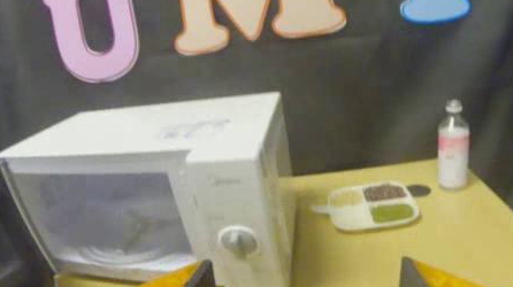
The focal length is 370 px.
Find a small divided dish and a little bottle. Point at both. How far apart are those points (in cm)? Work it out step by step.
Small divided dish: pixel (368, 206), depth: about 65.9 cm
Little bottle: pixel (454, 145), depth: about 66.5 cm
Gap across the image: about 21.0 cm
Depth gap = 66.5 - 65.9 = 0.6 cm
Straight-line distance = sqrt(gap across the image^2 + depth gap^2) = sqrt(21.0^2 + 0.6^2) = 21.0 cm
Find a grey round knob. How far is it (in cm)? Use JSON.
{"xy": [238, 240], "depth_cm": 39.6}
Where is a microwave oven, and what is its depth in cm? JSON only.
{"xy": [191, 186], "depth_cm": 38.4}
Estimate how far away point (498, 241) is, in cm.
51.1
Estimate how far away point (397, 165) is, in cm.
84.1
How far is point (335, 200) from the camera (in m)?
0.69
